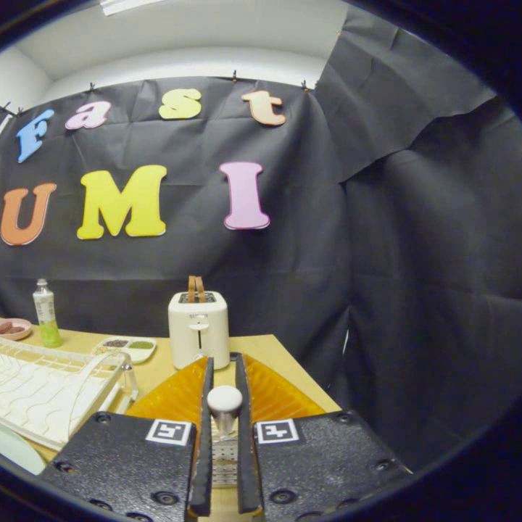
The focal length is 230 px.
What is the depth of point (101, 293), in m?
0.747
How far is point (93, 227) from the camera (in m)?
0.765
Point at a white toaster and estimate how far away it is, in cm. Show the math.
Position in the image: (199, 320)
Edge pixels: (168, 331), (227, 329)
Size in pixels = sqrt((227 - 168)**2 + (331 - 329)**2) = 59 px
Actual size ~ 11.8 cm
Distance from the camera = focal length * actual size / size in pixels = 230 * 11.8 / 59 = 46.0 cm
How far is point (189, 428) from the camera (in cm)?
6.1
